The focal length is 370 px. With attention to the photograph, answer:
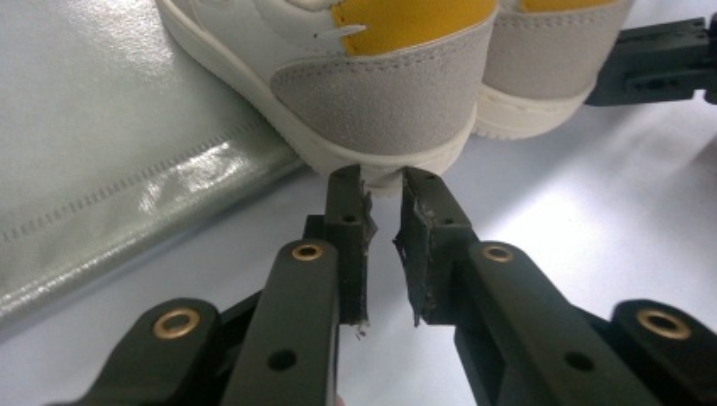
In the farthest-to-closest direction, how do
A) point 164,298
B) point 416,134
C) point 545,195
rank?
point 545,195 → point 164,298 → point 416,134

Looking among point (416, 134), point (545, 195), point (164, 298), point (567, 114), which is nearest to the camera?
point (416, 134)

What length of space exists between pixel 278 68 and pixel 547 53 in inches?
3.36

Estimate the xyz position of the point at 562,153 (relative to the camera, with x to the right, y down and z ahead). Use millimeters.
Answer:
(94, -23, 168)

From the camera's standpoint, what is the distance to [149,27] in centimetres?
15.1

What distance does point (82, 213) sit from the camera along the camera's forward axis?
116 millimetres

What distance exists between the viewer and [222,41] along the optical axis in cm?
10.2

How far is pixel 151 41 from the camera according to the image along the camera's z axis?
14.8 centimetres

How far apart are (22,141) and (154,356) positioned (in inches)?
4.64

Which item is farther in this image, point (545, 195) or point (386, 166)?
point (545, 195)

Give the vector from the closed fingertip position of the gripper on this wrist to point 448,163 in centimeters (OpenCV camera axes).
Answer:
(2.2, -0.7, 0.0)

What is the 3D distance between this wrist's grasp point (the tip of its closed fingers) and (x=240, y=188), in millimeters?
50

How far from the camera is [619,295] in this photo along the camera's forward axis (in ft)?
0.470

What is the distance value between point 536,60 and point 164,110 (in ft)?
0.433

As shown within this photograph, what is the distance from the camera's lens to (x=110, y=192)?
12.0cm

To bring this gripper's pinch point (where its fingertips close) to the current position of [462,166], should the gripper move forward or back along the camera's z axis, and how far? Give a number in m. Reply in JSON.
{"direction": "forward", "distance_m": 0.047}

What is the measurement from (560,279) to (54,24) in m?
0.221

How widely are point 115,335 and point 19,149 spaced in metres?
0.072

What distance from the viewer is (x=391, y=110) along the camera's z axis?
3.47 inches

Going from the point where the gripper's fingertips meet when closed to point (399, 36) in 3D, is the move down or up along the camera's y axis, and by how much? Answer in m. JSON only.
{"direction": "up", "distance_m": 0.033}

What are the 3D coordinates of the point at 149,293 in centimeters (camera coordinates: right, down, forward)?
(-6.4, 2.8, 11.2)

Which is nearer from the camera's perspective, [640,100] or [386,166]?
[386,166]

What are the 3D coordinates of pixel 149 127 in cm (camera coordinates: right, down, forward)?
(-7.6, -2.8, 13.3)

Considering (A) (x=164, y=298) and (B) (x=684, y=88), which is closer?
(A) (x=164, y=298)

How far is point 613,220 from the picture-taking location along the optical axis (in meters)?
0.158

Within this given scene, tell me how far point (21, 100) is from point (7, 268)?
6.1 cm

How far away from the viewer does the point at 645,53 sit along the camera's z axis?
143mm
